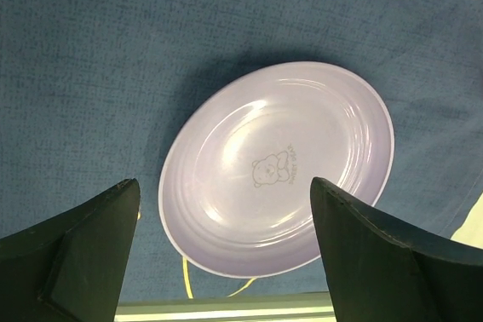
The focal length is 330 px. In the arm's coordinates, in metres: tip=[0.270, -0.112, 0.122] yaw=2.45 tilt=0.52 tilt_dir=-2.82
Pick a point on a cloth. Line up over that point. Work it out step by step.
Cloth: at (94, 43)
Spot straight below the gripper: (189, 124)
Error right in the picture ≈ -0.053 m
Error up in the picture ≈ 0.052 m
Picture right, in the arm's axes = (cos(yaw), sin(yaw)) = (cos(2.45), sin(2.45)) = (-0.770, 0.638)
Picture up, in the arm's axes = (-sin(yaw), cos(yaw)) = (-0.638, -0.770)
Move = error right × picture right + error up × picture up = -0.053 × (-0.770, 0.638) + 0.052 × (-0.638, -0.770) = (0.008, -0.074) m
Goal = tip + move = (0.270, -0.112) + (0.008, -0.074) = (0.278, -0.186) m
Length of the move = √(0.008² + (-0.074)²) = 0.074 m
Already lined up (within 0.02 m)? 0.074 ≥ 0.02, so no
